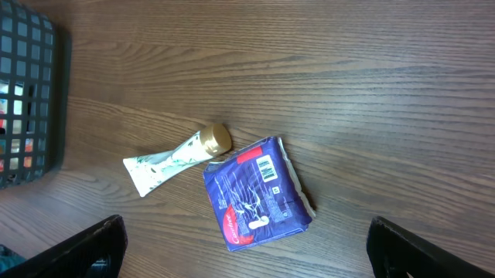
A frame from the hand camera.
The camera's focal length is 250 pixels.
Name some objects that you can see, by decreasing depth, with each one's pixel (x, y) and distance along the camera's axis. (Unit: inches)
- dark gray plastic basket: [35, 52], 19.2 in
- white tube with gold cap: [147, 172], 16.6 in
- purple plastic packet: [256, 196], 13.0 in

